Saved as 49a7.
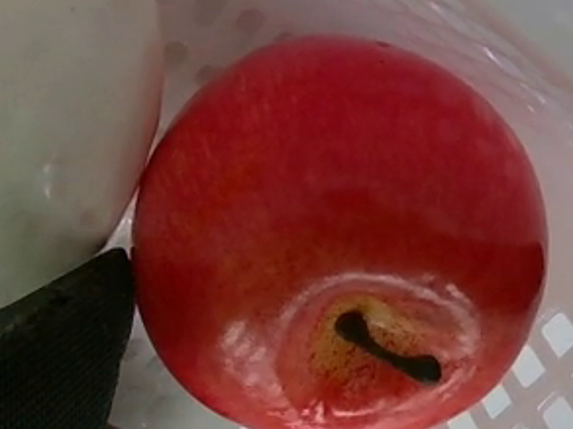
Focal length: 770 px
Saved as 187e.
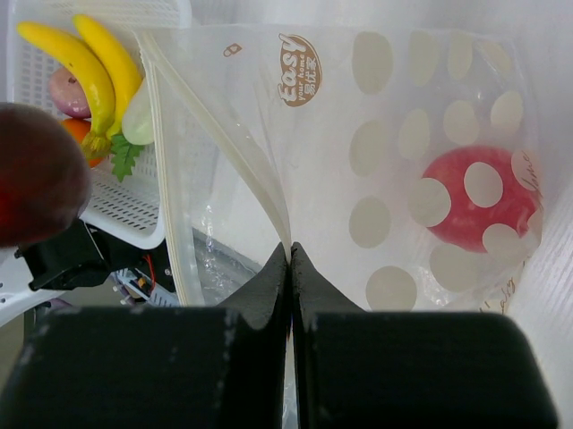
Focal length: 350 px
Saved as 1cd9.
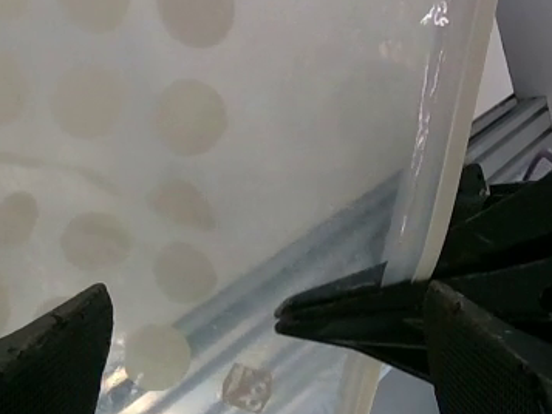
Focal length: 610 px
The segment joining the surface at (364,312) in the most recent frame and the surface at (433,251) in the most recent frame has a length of 0.03 m.
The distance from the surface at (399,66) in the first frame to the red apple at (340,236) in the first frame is 0.03 m.
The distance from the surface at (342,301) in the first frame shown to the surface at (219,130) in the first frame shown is 0.04 m.
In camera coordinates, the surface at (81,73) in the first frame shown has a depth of 0.13 m.
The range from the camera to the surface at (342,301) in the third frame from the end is 0.13 m.
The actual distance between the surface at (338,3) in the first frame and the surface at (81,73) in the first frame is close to 0.07 m.
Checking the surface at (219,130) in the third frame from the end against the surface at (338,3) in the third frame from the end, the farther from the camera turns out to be the surface at (338,3) in the third frame from the end.
